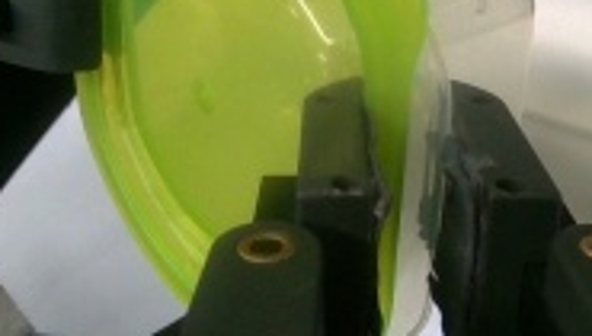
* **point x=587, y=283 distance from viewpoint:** 6.5 cm.
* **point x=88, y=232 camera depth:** 47.9 cm.
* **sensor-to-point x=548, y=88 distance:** 32.1 cm.
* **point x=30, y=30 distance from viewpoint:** 16.5 cm.
